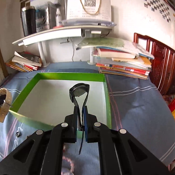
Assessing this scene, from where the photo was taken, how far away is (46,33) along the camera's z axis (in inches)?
8.86

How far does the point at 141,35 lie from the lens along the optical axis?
1.436ft

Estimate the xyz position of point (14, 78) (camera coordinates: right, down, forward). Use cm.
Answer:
(-50.2, -5.9, 40.6)

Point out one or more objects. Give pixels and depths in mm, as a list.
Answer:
- black watch (79,91): 143 mm

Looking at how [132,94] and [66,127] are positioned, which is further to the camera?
[132,94]

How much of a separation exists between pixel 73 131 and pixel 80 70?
1.299 ft

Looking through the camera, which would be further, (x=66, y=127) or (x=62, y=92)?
(x=62, y=92)

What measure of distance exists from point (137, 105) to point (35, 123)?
333 millimetres

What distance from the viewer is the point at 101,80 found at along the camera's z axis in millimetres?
307

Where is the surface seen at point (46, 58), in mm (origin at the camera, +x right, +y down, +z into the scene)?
(-323, -231, 567)

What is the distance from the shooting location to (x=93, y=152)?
0.517 ft

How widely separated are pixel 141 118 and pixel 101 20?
0.39 metres

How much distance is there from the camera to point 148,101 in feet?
0.91

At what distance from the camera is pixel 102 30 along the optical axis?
0.25m

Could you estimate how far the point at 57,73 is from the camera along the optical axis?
29.9cm

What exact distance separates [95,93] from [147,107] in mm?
221

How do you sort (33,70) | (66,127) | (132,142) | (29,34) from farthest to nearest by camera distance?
(33,70) → (29,34) → (66,127) → (132,142)

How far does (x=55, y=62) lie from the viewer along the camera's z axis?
57.8 centimetres
